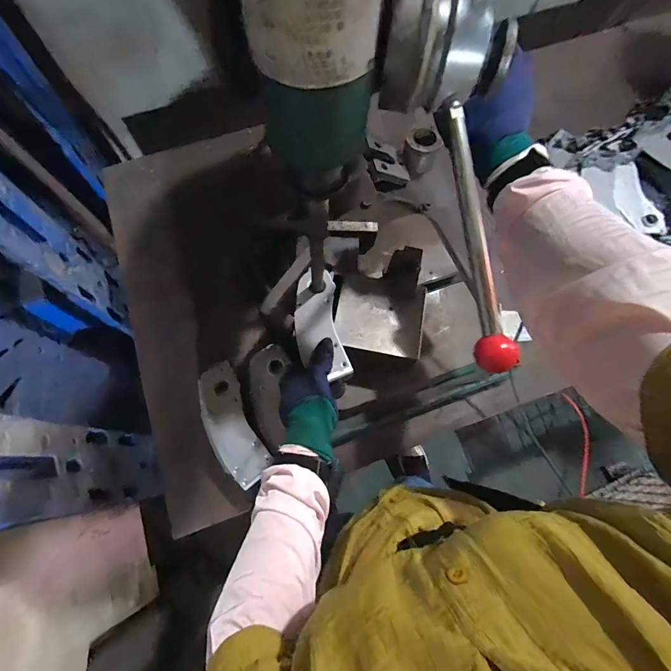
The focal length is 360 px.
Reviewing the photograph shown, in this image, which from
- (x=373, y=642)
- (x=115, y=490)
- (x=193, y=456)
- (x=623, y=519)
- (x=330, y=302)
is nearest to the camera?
(x=373, y=642)

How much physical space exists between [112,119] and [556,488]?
1854 millimetres

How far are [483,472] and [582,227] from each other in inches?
46.28

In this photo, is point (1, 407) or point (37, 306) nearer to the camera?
point (1, 407)

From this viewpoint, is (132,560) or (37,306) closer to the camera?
(37,306)

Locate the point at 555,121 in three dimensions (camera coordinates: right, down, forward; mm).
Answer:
(483, -473, 817)

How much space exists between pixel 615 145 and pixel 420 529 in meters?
0.82

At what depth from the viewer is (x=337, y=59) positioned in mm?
200

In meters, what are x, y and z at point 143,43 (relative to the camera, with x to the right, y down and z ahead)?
(-0.543, -0.818, 0.969)

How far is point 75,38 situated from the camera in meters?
0.91

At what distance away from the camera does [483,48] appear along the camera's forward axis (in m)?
0.23

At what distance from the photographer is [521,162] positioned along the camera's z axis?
0.37 metres

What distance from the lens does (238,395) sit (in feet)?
1.80

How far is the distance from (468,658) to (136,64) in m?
1.42

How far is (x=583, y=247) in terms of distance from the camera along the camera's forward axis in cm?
30.5

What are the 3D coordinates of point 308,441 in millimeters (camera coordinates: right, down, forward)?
(-36, 130, 438)

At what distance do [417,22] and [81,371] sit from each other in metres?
0.96

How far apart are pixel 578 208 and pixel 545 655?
1.057ft

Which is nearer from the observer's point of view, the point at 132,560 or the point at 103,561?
the point at 103,561

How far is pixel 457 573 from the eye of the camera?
23.5 cm

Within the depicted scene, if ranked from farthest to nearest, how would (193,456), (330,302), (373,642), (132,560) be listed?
(132,560) → (193,456) → (330,302) → (373,642)

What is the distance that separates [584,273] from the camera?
0.30 m

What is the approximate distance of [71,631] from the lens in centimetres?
68.1
